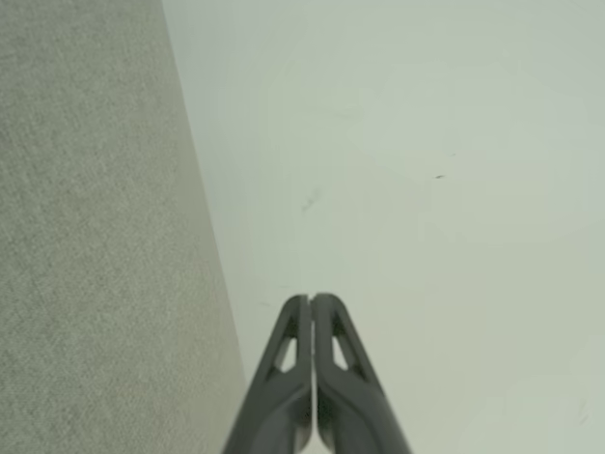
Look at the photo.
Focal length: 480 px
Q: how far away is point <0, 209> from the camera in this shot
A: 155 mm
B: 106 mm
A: A: 155 mm
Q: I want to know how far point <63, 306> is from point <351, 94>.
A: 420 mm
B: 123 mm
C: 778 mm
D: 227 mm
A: A: 420 mm
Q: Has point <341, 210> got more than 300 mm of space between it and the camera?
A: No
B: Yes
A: B: Yes
